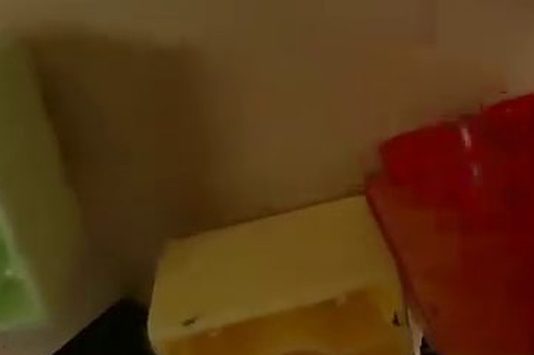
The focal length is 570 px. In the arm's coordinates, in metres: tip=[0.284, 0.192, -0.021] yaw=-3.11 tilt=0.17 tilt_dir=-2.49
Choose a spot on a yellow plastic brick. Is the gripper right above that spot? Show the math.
Yellow plastic brick: pixel (294, 352)
Spot straight below the gripper: (287, 329)
Gap right in the picture ≈ -0.001 m
Gap up in the picture ≈ 0.007 m (as if seen from straight overhead; perspective puts the point's pixel below the landing spot)
Picture right, in the arm's axes = (cos(yaw), sin(yaw)) = (cos(-3.11), sin(-3.11)) = (-1.000, -0.032)
Picture up, in the arm's axes = (-sin(yaw), cos(yaw)) = (0.032, -1.000)
Move = gap right × picture right + gap up × picture up = -0.001 × (-1.000, -0.032) + 0.007 × (0.032, -1.000) = (0.001, -0.007) m
Goal = tip + move = (0.284, 0.192) + (0.001, -0.007) = (0.285, 0.185) m
Length of the move = √(0.001² + (-0.007)²) = 0.007 m
Lined up (within 0.02 m)? 0.007 < 0.02, so yes
